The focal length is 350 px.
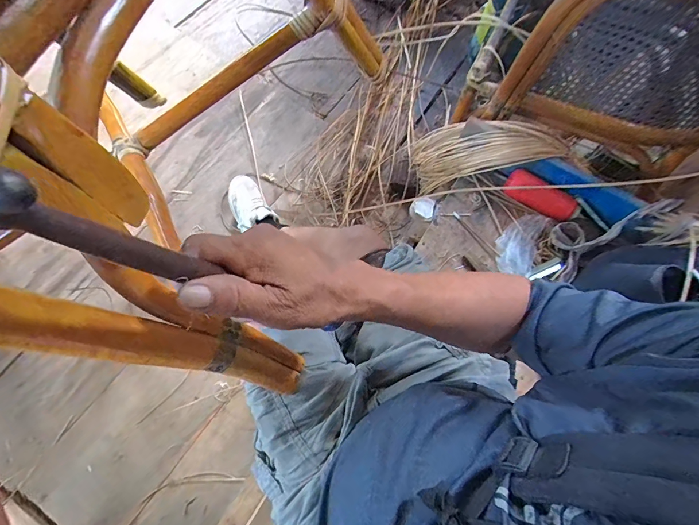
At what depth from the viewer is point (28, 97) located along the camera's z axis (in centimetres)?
14.8

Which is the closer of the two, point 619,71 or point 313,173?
point 619,71

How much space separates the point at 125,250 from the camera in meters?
0.155

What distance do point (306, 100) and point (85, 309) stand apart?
113.6 centimetres

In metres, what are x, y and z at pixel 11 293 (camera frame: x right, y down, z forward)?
(-0.164, 0.015, 0.169)

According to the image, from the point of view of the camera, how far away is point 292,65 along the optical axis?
4.013 ft

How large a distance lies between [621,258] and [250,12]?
55.01 inches

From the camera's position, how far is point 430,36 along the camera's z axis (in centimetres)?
126.6

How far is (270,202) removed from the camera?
40.66 inches

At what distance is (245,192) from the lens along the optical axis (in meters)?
0.930

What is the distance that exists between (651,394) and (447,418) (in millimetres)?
159

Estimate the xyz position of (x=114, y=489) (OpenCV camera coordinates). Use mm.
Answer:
(-507, 490, 755)

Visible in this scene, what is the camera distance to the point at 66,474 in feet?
2.465

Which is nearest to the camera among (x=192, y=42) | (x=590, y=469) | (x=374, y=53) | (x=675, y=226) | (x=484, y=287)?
(x=590, y=469)

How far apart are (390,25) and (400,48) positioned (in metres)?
0.139

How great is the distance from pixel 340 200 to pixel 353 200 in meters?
0.042

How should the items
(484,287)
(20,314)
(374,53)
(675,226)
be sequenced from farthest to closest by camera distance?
(675,226)
(374,53)
(484,287)
(20,314)

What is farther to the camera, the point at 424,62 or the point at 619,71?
the point at 424,62

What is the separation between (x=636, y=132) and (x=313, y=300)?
803 mm

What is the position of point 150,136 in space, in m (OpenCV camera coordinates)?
(-0.283, -0.178, 0.497)

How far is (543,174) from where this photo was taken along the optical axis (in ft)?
2.313

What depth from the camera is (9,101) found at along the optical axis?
0.458 ft

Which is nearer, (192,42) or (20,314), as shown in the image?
(20,314)
